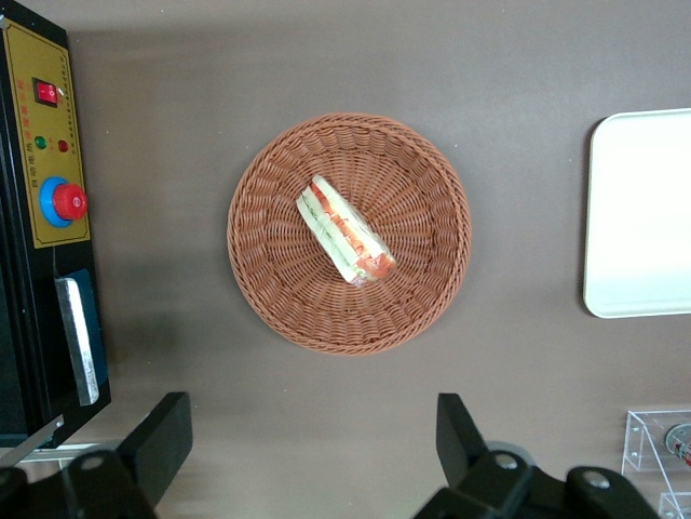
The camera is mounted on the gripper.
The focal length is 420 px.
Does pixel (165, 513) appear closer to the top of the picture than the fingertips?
no
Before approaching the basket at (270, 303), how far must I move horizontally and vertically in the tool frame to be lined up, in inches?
left: 3.4 inches, down: 2.4 inches
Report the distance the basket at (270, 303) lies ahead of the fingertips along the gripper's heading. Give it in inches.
about 14.9 inches
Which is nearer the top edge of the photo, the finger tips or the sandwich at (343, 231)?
the sandwich at (343, 231)
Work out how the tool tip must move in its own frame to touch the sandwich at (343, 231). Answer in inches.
right: 0.3 inches, up: 1.5 inches, forward: 12.0 inches
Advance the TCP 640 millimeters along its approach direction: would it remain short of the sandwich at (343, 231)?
no
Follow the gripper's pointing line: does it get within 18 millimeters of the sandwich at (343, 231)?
no
